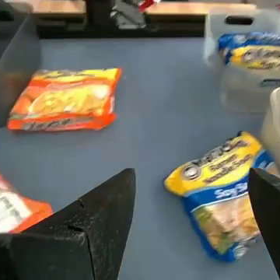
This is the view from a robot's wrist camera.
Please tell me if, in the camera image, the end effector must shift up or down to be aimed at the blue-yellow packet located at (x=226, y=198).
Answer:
Down
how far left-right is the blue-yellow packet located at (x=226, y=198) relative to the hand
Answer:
Right: 1.6 inches
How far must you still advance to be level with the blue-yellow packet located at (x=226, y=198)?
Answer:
Approximately 4.7 inches
